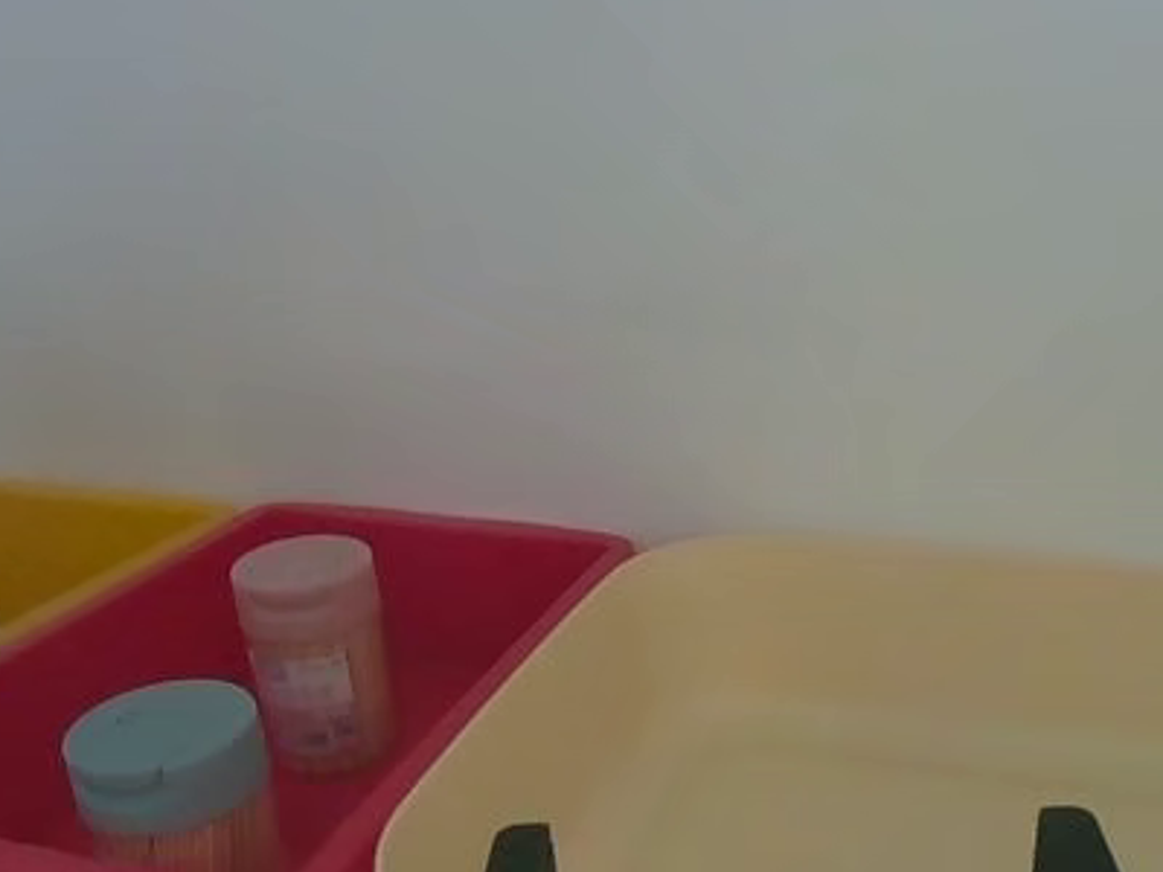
Next: overall length of the pink-capped jar at x=309, y=597. Roughly is fine.

0.09 metres

Is the pink-capped jar at x=309, y=597 more than 0.03 metres in width?

yes

